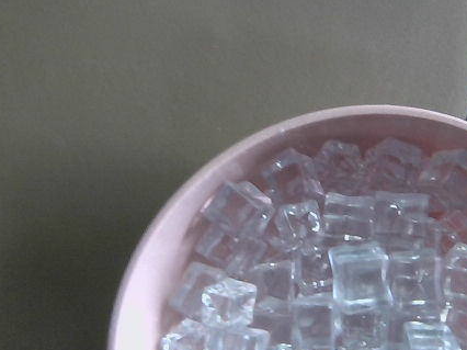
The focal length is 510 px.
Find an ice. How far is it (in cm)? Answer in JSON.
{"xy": [227, 298], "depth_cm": 23.1}
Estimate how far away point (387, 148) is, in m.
0.243
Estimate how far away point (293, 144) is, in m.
0.232
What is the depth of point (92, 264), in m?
0.288
